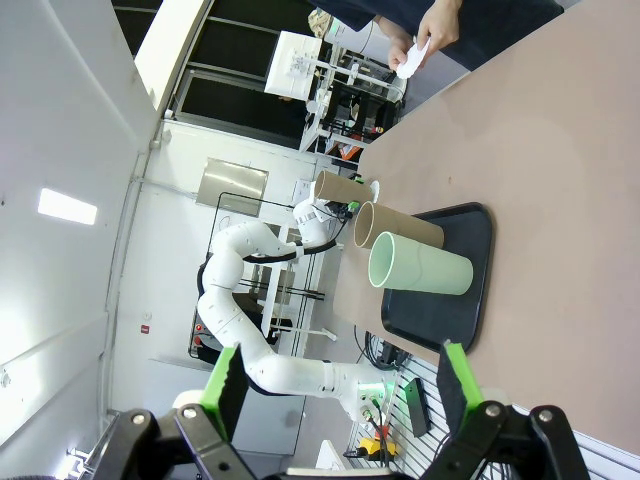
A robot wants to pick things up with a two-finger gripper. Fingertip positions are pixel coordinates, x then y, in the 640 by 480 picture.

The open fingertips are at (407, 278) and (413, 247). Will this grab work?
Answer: No

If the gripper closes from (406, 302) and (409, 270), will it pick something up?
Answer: No

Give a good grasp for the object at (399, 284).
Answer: [[401, 293], [410, 234]]

